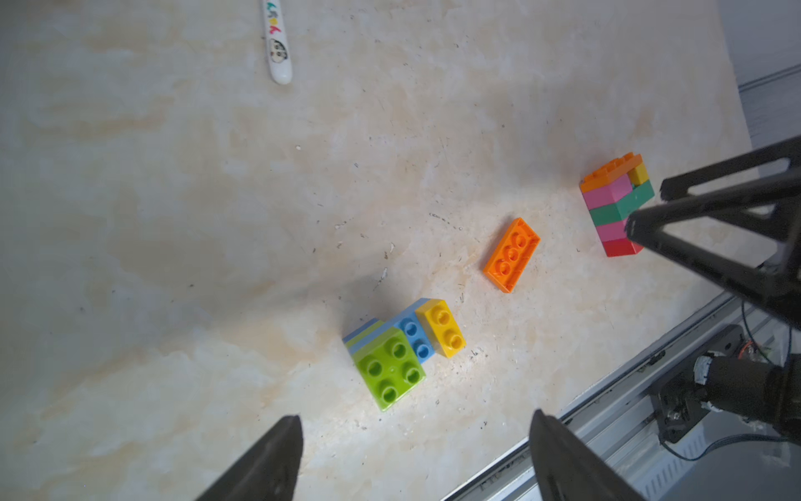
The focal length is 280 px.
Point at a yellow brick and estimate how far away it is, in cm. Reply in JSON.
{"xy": [435, 315], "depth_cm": 16.7}
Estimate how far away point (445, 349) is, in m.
0.170
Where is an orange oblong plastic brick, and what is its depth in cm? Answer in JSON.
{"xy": [510, 258], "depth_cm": 27.2}
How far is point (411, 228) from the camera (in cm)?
24.6
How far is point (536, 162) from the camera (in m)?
0.298
